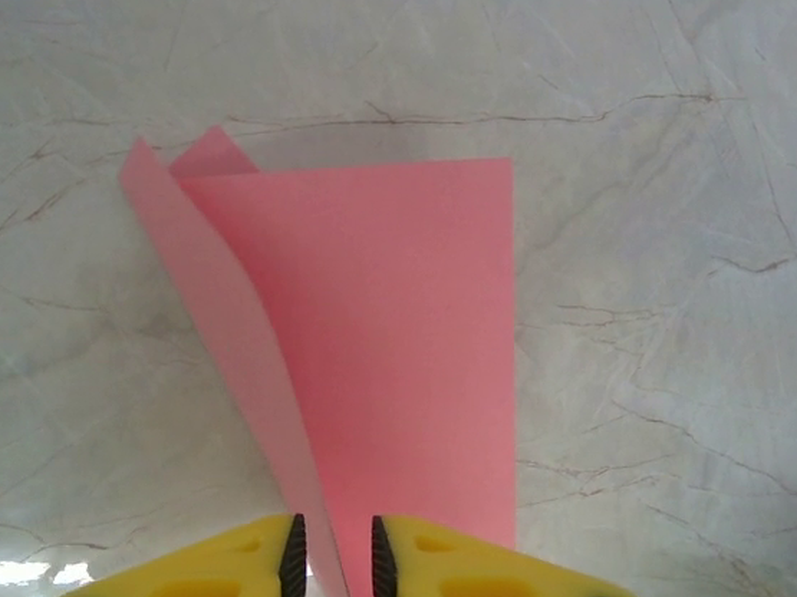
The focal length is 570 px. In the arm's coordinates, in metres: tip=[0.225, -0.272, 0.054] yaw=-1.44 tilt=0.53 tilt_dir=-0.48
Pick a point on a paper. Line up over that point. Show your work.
Paper: at (346, 292)
Spot straight below the gripper: (283, 479)
Gap right in the picture ≈ 0.015 m
Gap up in the picture ≈ 0.043 m
Picture right, in the arm's axes = (cos(yaw), sin(yaw)) = (cos(-1.44), sin(-1.44)) = (0.130, -0.991)
Picture up, in the arm's axes = (-sin(yaw), cos(yaw)) = (0.991, 0.130)
Move = gap right * picture right + gap up * picture up = 0.015 * (0.130, -0.991) + 0.043 * (0.991, 0.130) = (0.045, -0.009) m
New position = tip + move = (0.225, -0.272) + (0.045, -0.009) = (0.270, -0.281) m
Length of the move = sqrt(0.045^2 + (-0.009)^2) = 0.046 m
Lined up already (within 0.02 m)? 0.046 >= 0.02, so no
